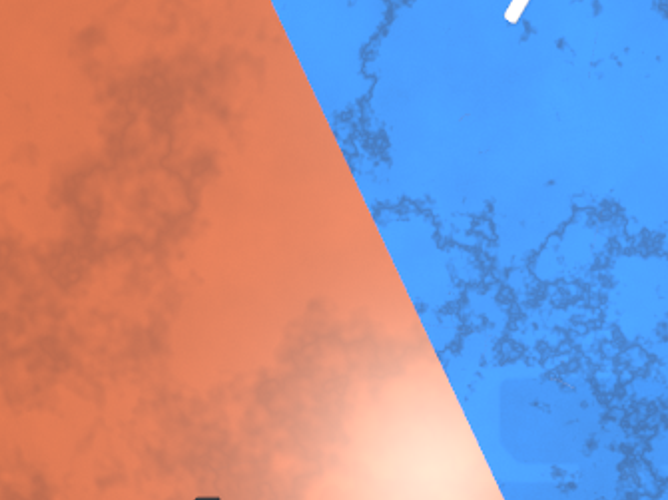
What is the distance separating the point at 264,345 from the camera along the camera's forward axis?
261 mm

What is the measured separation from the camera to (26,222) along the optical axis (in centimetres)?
29.0

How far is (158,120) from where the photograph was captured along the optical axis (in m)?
0.268

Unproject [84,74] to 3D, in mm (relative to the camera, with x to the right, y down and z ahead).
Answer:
(-102, -73, 276)

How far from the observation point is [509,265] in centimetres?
22.5

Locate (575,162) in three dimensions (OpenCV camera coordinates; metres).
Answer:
(0.093, -0.034, 0.215)

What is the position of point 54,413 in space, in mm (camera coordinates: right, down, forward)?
(-124, 76, 294)

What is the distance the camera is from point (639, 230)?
20.9cm

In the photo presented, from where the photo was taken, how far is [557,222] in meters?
0.218

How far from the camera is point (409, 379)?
9.54 inches

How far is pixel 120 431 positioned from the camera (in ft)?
0.933

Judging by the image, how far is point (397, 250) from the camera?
238mm
